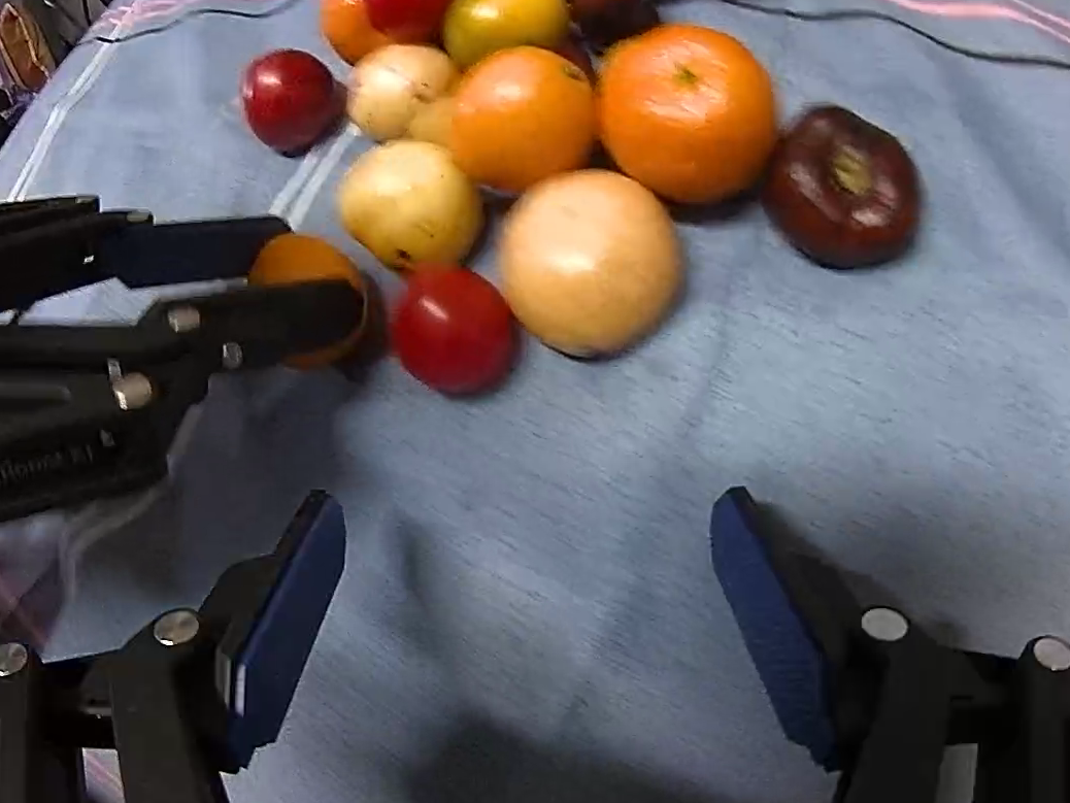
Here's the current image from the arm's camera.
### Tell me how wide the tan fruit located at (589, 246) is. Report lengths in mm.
41 millimeters.

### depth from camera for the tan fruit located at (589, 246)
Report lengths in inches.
5.4 inches.

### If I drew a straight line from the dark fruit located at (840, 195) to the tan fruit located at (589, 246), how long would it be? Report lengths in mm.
62 millimeters.

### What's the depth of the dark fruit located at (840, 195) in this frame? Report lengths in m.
0.134 meters.

